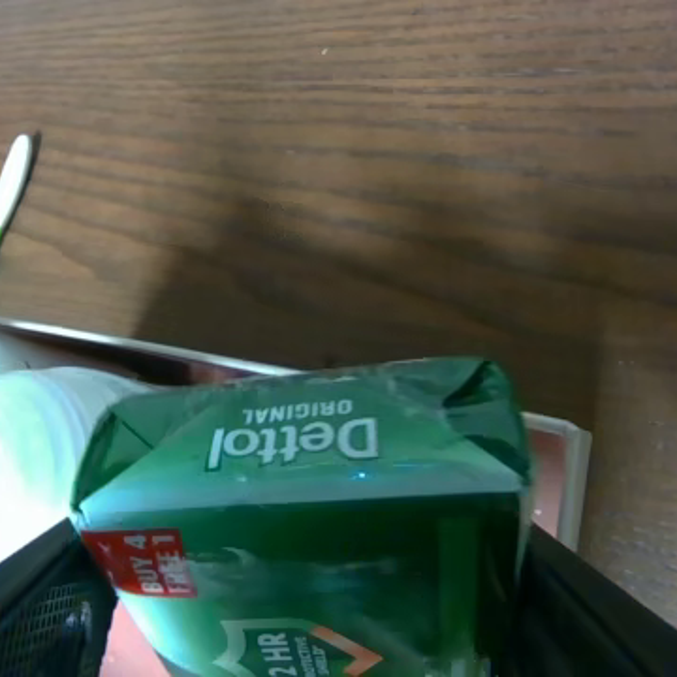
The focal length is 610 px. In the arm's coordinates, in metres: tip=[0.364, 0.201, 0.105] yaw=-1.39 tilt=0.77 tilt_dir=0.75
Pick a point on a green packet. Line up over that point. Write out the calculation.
Green packet: at (299, 504)
Where the gripper would land: (295, 559)
Error right in the picture ≈ 0.013 m
Error up in the picture ≈ 0.011 m
Picture right, in the arm's axes = (cos(yaw), sin(yaw)) = (cos(-1.39), sin(-1.39)) = (0.180, -0.984)
Picture up, in the arm's axes = (-sin(yaw), cos(yaw)) = (0.984, 0.180)
Move = error right × picture right + error up × picture up = 0.013 × (0.180, -0.984) + 0.011 × (0.984, 0.180) = (0.013, -0.011) m
Target = tip + move = (0.364, 0.201) + (0.013, -0.011) = (0.377, 0.190) m
Length of the move = √(0.013² + (-0.011)²) = 0.017 m
Lined up already (within 0.02 m)? 0.017 < 0.02, so yes
